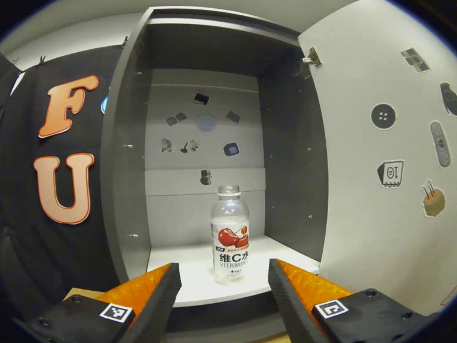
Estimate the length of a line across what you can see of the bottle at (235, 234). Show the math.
Physical span: about 5.9 cm
Edge pixels: (212, 235), (249, 234)
Span in pixels = sqrt((249 - 212)^2 + (235 - 234)^2) = 37 px
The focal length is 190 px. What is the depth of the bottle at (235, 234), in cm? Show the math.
Depth = focal length * physical span / span in pixels = 190 * 5.9 / 37 = 30.3 cm
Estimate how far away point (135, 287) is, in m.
0.10
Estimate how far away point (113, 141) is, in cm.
19.5
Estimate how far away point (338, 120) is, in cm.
25.9
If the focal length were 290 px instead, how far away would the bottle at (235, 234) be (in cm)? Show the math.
Depth = focal length * physical span / span in pixels = 290 * 5.9 / 37 = 46.2 cm
